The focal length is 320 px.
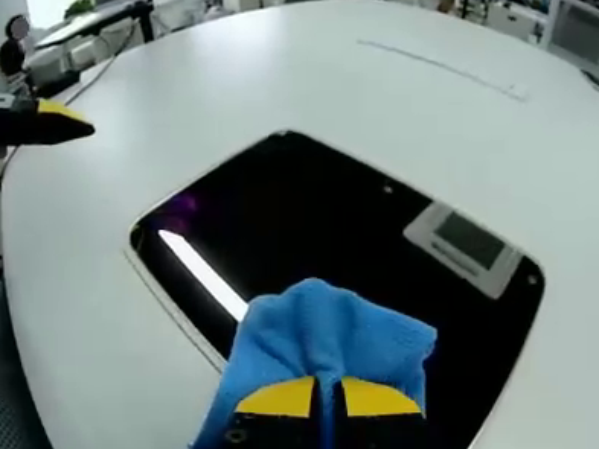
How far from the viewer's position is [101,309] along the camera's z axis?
0.527 feet

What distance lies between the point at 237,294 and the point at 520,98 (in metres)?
0.443

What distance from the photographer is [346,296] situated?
0.418 feet

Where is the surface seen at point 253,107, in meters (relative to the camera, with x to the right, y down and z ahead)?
(-0.047, -0.120, 0.311)

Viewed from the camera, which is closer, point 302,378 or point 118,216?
point 302,378

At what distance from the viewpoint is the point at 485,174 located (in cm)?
22.9

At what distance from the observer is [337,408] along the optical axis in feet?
0.291

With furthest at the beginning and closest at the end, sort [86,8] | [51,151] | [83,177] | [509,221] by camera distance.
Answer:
[86,8] → [51,151] → [83,177] → [509,221]

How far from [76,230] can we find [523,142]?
0.415 meters

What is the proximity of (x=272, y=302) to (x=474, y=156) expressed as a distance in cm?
21.9

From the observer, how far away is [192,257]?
0.586ft

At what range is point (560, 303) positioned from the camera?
0.146m

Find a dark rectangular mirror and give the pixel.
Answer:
(340, 245)

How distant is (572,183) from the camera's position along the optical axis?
0.223m

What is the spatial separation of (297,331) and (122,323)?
0.103m

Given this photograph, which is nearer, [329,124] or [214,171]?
[214,171]

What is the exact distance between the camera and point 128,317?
15.7 cm

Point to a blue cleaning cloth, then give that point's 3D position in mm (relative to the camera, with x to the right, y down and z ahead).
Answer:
[314, 344], at (6, 47, 119)

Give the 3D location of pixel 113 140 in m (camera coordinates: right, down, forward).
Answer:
(-0.197, -0.090, 0.293)
